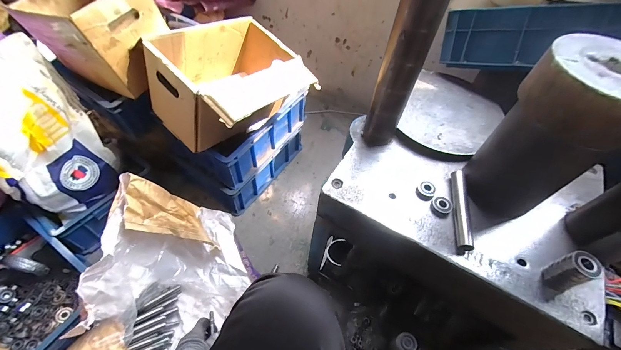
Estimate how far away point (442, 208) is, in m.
0.499
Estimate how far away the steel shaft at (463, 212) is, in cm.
49.7
